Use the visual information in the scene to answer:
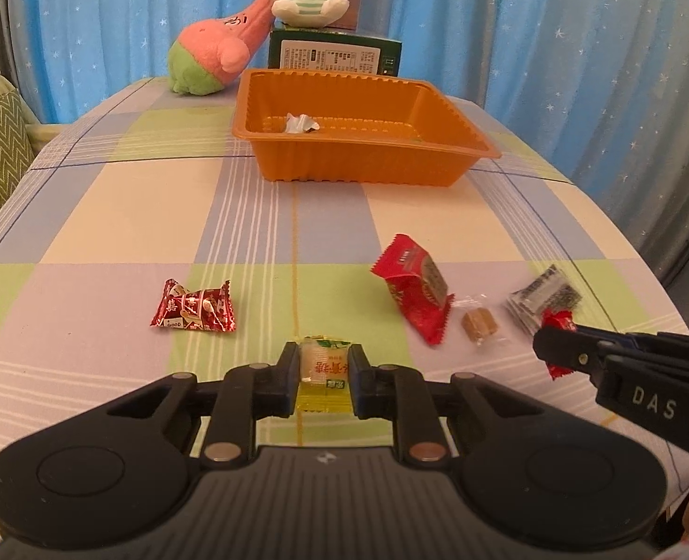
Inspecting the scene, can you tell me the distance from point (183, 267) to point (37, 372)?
13.5cm

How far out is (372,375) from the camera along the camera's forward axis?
0.104m

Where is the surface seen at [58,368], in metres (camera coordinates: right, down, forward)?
(-0.178, 0.058, 0.160)

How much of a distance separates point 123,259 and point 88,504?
9.52 inches

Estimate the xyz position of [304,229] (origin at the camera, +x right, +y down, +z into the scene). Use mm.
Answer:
(-34, -42, 290)

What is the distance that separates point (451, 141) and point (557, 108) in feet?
1.950

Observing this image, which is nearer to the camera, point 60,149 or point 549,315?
point 549,315

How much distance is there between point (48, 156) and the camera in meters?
0.320

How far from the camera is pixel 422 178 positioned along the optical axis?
1.180 ft

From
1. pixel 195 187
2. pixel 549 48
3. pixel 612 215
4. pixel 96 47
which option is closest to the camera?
pixel 195 187

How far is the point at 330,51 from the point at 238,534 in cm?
55.2

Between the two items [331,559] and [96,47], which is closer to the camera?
[331,559]

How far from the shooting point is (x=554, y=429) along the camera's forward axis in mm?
62

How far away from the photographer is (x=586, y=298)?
282mm

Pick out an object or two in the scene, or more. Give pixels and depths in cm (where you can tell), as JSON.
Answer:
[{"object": "clear-wrapped brown cube", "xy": [478, 324]}, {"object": "green printed box", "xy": [335, 56], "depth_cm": 44.9}, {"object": "larger red snack packet", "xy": [417, 293], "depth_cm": 21.9}, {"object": "black-and-clear sachet", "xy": [544, 298]}, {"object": "dark red foil candy", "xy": [194, 308], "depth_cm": 20.0}, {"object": "yellow-green wrapped candy", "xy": [323, 369], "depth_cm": 13.3}]

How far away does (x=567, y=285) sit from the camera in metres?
0.256

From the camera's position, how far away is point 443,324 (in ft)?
0.751

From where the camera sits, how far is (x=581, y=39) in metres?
0.561
